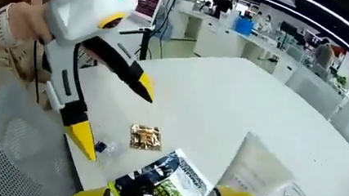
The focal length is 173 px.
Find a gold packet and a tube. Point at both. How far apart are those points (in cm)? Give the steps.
Gold packet: at (145, 136), depth ≈ 35.8 cm
Tube: at (254, 166), depth ≈ 13.0 cm
Difference across the image ≈ 11.6 cm
Depth difference = 35.8 - 13.0 = 22.8 cm
Distance = √(difference across the image² + depth difference²) = √(11.6² + 22.8²) = 25.6 cm
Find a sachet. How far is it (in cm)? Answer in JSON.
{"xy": [158, 195], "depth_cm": 25.8}
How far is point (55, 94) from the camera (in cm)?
14.2
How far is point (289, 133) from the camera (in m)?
0.480
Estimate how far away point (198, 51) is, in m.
3.077
